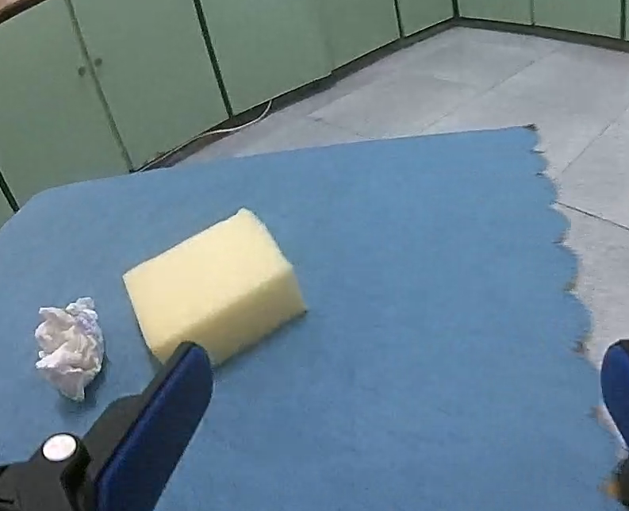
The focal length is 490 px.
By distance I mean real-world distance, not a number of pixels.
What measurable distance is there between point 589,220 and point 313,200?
2.810 ft

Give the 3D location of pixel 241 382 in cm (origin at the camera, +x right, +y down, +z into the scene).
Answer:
(-4.0, 6.6, 24.8)

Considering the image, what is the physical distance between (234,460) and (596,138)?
1359 millimetres

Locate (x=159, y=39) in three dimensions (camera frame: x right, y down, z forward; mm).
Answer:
(-554, -707, 1479)

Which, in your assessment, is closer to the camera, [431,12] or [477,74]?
[477,74]

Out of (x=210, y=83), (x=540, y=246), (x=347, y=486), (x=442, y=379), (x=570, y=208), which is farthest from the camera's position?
(x=210, y=83)

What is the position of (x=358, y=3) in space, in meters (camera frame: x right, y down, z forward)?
(0.152, -1.063, 1.861)

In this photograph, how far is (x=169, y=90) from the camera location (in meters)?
1.584

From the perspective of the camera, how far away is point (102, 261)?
37.5 cm

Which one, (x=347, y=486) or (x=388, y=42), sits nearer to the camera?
(x=347, y=486)

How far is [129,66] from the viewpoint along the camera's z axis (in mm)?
1461

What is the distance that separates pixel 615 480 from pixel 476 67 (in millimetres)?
1895

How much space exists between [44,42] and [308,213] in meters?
1.394

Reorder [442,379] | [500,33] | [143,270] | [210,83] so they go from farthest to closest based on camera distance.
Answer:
[500,33] → [210,83] → [143,270] → [442,379]

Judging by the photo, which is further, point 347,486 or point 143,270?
point 143,270

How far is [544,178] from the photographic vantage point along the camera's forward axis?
0.297m

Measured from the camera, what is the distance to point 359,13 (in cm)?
188.8

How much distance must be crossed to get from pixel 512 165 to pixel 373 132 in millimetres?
1244

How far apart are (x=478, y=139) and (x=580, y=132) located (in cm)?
111.2

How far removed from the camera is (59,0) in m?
1.217

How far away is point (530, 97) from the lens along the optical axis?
58.03 inches

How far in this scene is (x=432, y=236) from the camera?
29.0cm

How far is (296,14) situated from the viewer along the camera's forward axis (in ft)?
5.654
